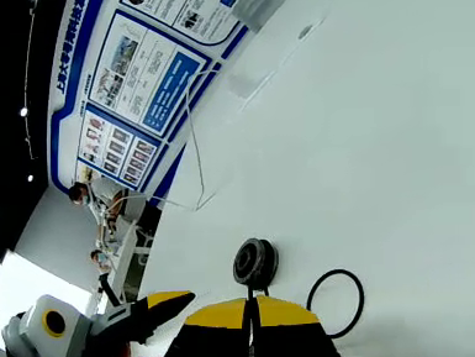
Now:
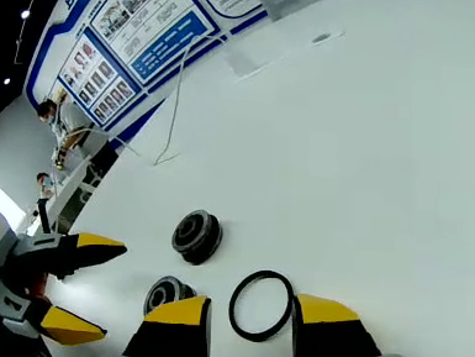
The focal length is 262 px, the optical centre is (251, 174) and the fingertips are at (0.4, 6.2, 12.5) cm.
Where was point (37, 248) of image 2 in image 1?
[112, 323]
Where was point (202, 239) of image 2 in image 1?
[261, 264]
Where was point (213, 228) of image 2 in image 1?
[267, 251]
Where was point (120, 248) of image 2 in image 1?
[188, 296]
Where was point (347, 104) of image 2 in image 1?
[350, 87]
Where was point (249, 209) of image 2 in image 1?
[300, 222]
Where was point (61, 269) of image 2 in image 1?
[140, 334]
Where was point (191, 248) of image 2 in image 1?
[253, 276]
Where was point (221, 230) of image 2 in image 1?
[276, 250]
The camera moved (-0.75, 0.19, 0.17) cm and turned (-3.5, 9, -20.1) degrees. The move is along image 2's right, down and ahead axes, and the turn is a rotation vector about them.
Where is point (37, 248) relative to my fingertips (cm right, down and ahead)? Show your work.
Same point in image 1: (112, 323)
Lens distortion: too large to triangulate
Depth by eye ≈ 17.6 cm
Right of the camera ≈ -19.9 cm
Down from the camera ≈ 6.9 cm
Offset = (right, down, depth) - fingertips = (-19.9, 6.9, 17.6) - (0.4, 6.2, 12.5) = (-20.3, 0.7, 5.1) cm
Is that point where the fingertips would close? no
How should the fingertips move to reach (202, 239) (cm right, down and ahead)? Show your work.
Same point in image 1: (261, 264)
Lens distortion: small
Without the rotation = (261, 264) rotated by (3.5, -9, 20.1) degrees = (192, 239)
Shift in x = 192 - 202 = -10 px
Pixels from centre = 192 - 251 = -59 px
Depth = (focal length · move right - pixels from centre · move ahead) / shift = (262 · (-0.75) - (-59) · 0.17) / (-10) = (-196.5 - (-10.03)) / (-10) = -186.47 / (-10) = 18.6 cm
Right of the camera = (x - centre x) · depth / focal length = (202 - 251) · 18.6 / 262 = -3.5 cm
Down from the camera = (y - centre y) · depth / focal length = (239 - 174) · 18.6 / 262 = 4.6 cm
Offset = (right, down, depth) - fingertips = (-3.5, 4.6, 18.6) - (0.4, 6.2, 12.5) = (-3.9, -1.6, 6.1) cm
Is that point where the fingertips would close? no
